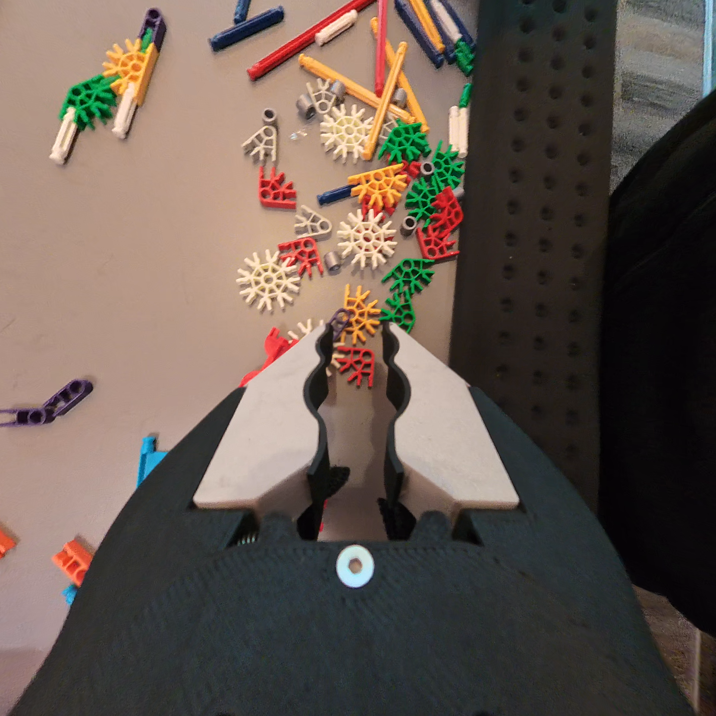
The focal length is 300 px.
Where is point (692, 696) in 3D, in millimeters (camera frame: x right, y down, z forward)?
(1355, 1369, 1216)

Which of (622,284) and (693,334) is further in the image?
(622,284)

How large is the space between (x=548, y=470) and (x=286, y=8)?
0.313 meters

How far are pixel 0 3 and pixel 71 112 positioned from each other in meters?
0.086

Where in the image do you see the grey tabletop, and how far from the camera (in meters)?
(135, 251), 0.184 meters

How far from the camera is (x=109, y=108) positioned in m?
0.184

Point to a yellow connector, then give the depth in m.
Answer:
(360, 314), 0.196 m

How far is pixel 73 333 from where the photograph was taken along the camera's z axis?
176mm

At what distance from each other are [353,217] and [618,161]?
1890mm

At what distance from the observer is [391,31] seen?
8.43 inches

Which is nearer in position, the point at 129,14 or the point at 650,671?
the point at 650,671

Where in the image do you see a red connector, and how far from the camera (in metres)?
(357, 366), 0.194 metres

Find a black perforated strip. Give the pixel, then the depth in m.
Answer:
(542, 232), 0.194 m

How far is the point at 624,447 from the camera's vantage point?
0.183 m

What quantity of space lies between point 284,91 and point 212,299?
0.489 ft

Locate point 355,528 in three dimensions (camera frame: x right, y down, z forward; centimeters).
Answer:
(-0.2, 10.6, 18.7)

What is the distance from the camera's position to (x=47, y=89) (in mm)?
184

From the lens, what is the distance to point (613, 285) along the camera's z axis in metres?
0.193

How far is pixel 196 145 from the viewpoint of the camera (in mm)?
192

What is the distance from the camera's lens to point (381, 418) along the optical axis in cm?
19.4

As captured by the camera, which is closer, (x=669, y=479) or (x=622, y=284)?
(x=669, y=479)
